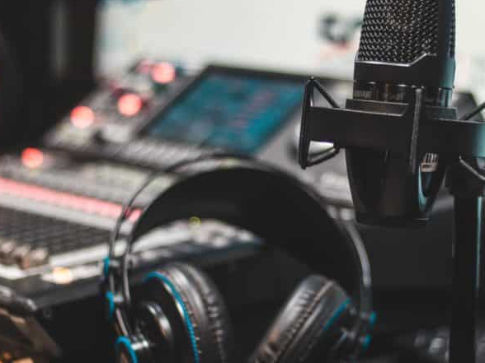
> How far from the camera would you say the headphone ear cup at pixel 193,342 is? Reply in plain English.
92.4 centimeters or so.
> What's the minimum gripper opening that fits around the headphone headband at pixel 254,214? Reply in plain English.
I'd say 16.4 centimeters.
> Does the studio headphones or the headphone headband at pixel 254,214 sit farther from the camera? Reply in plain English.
The headphone headband sits farther back.
